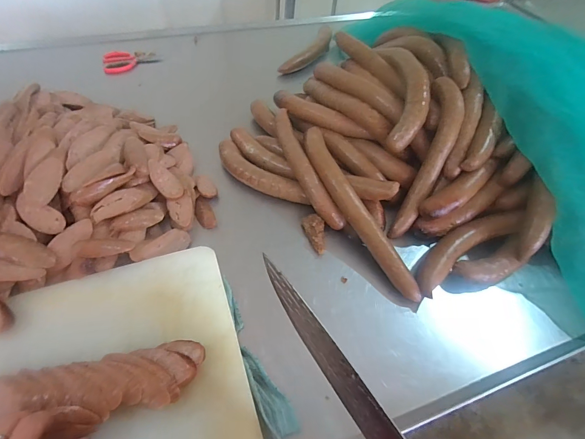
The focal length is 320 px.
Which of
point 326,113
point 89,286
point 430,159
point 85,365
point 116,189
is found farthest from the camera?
point 326,113

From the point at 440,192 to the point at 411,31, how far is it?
366 millimetres

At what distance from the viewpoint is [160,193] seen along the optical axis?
1.784ft

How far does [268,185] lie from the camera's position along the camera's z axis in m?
0.584

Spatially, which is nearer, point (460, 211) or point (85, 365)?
point (85, 365)

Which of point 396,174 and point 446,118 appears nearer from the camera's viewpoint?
point 446,118

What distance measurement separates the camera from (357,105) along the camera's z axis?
614 mm

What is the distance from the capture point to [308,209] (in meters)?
0.585

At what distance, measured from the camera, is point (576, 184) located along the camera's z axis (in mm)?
504

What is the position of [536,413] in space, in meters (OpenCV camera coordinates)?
(0.942, 0.748, 1.282)

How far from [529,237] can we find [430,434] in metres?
0.942

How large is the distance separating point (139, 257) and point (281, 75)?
0.630 metres

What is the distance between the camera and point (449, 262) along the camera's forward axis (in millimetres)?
516

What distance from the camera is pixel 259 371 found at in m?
0.418

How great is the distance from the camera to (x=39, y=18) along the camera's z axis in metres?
1.802

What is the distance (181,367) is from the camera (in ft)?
1.221

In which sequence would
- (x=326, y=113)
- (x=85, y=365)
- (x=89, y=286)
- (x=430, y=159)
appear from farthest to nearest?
(x=326, y=113)
(x=430, y=159)
(x=89, y=286)
(x=85, y=365)

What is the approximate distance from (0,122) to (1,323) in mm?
305

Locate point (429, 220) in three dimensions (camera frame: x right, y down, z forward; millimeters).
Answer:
(232, 2, 554)

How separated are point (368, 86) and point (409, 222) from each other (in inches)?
10.33

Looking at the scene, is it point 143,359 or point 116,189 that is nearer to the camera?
point 143,359

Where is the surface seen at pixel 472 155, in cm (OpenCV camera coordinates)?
(29.6, -10.5, 53.6)

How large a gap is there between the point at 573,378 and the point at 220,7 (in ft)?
8.441
